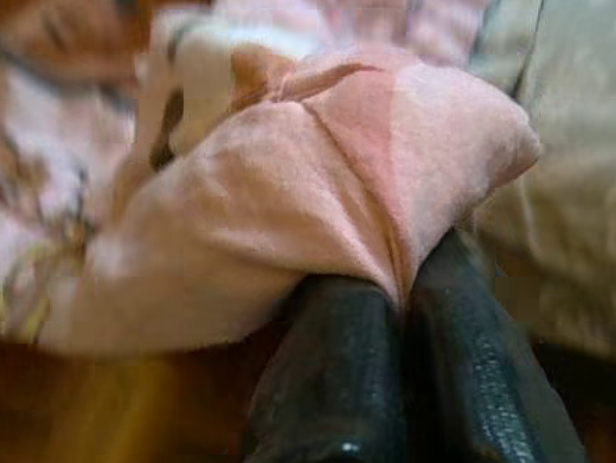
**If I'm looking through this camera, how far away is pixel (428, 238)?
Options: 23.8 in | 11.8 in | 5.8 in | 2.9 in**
2.9 in

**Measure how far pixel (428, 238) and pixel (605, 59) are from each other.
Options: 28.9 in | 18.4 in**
18.4 in

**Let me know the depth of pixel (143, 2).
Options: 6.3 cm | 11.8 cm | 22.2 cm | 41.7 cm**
41.7 cm

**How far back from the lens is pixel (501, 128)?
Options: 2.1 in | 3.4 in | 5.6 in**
3.4 in

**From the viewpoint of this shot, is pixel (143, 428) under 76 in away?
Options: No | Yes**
Yes

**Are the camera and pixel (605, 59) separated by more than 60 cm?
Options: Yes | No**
No

